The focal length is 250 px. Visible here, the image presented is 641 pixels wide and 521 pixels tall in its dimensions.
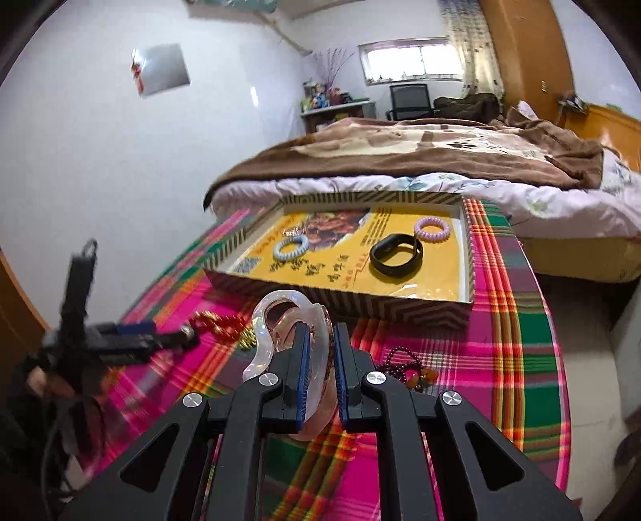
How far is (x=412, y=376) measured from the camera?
0.16m

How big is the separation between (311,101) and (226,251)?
270.7 centimetres

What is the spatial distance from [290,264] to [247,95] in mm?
2070

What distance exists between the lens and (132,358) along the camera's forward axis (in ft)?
0.54

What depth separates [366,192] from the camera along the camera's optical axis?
38.9cm

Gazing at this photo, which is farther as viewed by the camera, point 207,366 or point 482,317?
point 207,366

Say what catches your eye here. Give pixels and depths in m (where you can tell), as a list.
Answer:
- pink bangle (277, 321)
- black office chair (410, 94): 2.004 m
- brown plush blanket (432, 150): 0.797 m
- bright window (408, 62)
- box (466, 256)

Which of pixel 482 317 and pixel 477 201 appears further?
pixel 477 201

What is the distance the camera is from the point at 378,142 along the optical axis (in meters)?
1.00

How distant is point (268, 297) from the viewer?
159 mm

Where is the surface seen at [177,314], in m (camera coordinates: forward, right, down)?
(0.300, -0.197, 0.064)

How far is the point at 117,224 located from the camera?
1.01m

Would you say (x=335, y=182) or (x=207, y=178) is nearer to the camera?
(x=335, y=182)

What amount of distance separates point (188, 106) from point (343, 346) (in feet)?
6.00

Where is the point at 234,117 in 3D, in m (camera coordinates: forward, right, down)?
(1.605, -0.667, -1.201)

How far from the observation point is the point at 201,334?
25.9cm

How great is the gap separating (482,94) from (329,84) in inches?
68.42

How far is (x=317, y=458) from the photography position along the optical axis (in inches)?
5.27
